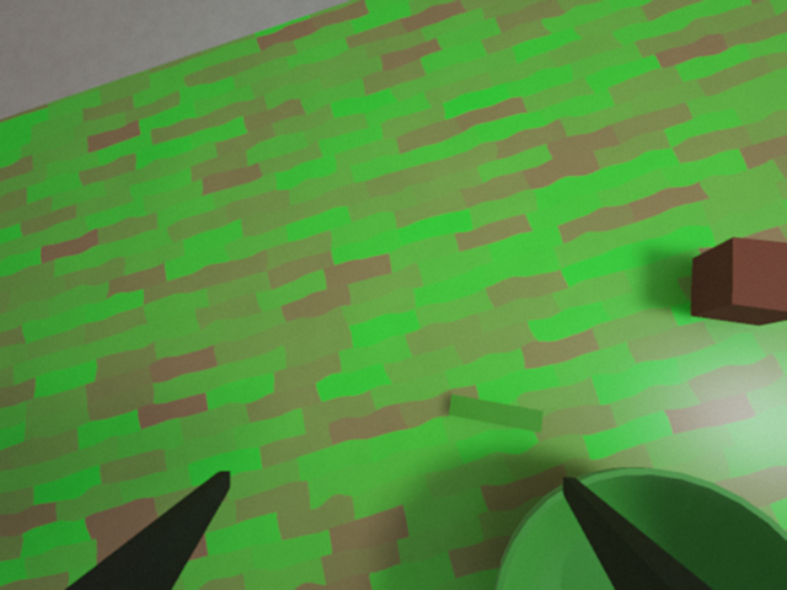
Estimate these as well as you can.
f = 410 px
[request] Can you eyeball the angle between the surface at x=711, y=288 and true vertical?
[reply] 0 deg
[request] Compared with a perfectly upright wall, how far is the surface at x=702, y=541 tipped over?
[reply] 42 deg
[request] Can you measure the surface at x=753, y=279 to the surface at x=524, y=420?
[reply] 15.7 centimetres
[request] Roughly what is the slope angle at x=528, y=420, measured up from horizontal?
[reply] 0 deg
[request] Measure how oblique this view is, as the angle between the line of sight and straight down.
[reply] 15 deg
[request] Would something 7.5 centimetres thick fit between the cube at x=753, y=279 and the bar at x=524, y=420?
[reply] yes
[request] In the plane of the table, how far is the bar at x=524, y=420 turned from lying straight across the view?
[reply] 10 deg
